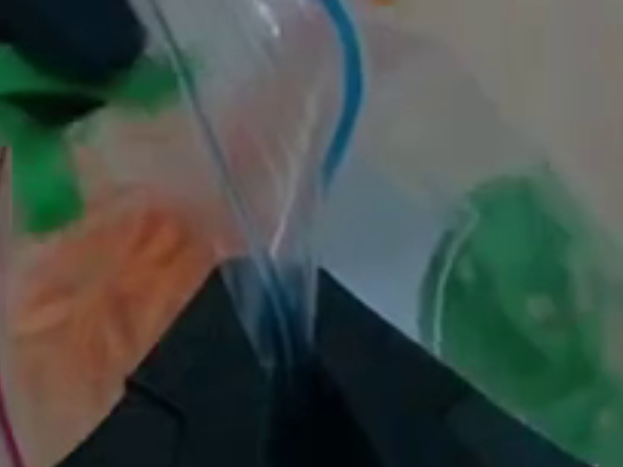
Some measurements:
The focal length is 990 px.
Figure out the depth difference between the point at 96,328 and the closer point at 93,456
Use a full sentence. Compared with the point at 93,456, the point at 96,328 is farther from the lens by 0.278 m.
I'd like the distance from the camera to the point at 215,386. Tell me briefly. The point at 215,386 is at a depth of 0.075 m.
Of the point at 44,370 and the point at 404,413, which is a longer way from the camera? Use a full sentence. Between the point at 44,370 and the point at 404,413, the one lying at greater depth is the point at 44,370.
